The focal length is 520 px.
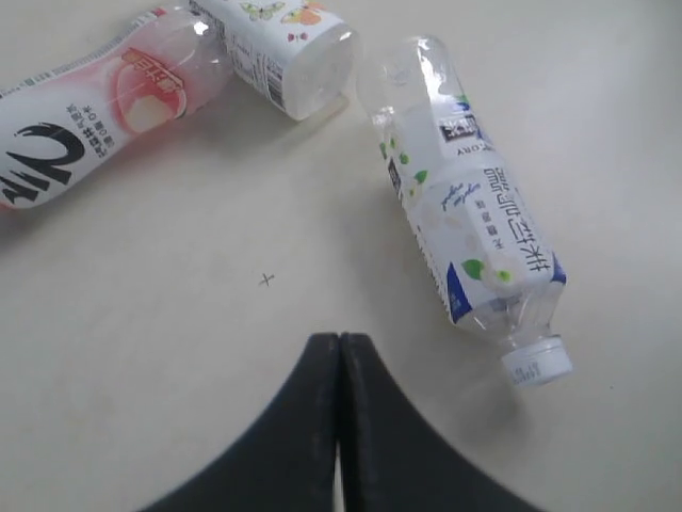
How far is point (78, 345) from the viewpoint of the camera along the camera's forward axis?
0.301 m

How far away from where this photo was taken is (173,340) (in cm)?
30.1

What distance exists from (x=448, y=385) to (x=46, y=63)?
0.372 metres

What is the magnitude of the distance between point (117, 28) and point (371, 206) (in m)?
0.258

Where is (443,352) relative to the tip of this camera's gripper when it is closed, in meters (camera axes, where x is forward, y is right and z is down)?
(0.177, 0.057, 0.036)

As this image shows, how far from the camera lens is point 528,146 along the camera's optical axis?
14.29 inches

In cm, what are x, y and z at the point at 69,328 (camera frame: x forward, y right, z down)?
(30.6, -15.5, 5.5)

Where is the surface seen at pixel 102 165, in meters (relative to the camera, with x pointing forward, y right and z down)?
(0.359, -0.161, -0.045)

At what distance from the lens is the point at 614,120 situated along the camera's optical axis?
1.222 ft

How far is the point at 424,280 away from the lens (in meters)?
0.317

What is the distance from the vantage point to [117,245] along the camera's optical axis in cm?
33.0

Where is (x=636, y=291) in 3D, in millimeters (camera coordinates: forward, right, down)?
(312, 176, 35)

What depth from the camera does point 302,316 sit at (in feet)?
1.008

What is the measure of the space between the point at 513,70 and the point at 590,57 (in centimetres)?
6.2

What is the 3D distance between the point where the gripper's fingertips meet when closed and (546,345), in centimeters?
16.8

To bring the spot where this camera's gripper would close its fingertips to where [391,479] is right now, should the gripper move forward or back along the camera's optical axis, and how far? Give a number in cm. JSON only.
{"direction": "back", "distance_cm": 5.4}

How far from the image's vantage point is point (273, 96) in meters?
0.357

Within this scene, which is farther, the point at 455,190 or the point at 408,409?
the point at 455,190

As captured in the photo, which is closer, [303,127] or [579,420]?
[579,420]

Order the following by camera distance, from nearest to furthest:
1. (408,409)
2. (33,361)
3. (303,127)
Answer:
(408,409) → (33,361) → (303,127)

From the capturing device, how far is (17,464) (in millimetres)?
272

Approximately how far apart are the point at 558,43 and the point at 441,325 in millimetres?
251

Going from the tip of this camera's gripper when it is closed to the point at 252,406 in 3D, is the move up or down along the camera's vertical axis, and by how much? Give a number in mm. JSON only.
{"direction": "down", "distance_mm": 62}

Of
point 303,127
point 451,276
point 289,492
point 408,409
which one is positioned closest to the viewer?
point 289,492

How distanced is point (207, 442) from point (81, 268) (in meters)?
0.133

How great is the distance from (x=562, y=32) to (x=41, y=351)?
425 millimetres
